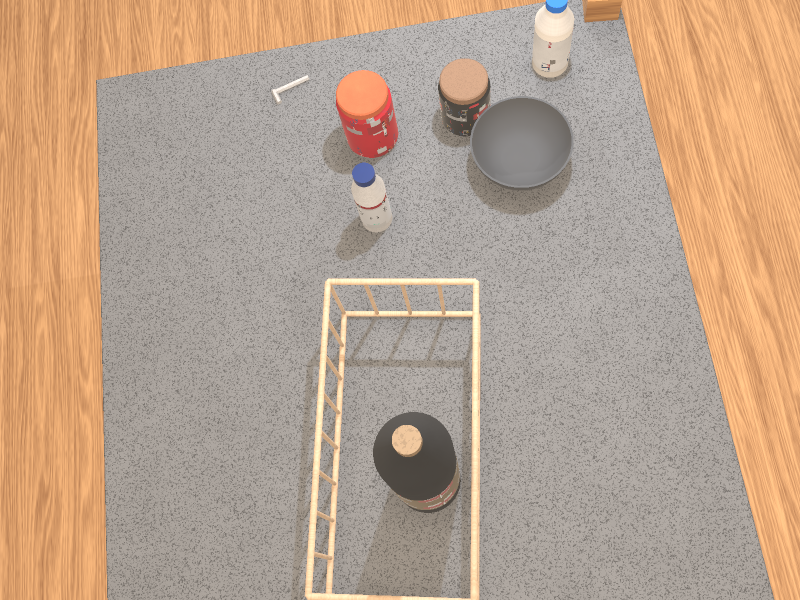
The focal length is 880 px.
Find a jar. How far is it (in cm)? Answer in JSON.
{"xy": [367, 113], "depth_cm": 122.3}
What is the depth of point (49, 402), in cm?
224.2
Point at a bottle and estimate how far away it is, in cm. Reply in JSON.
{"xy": [552, 38], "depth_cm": 126.2}
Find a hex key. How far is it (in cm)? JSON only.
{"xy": [286, 87], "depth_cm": 138.9}
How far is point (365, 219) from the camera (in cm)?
126.5
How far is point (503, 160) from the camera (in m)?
1.314
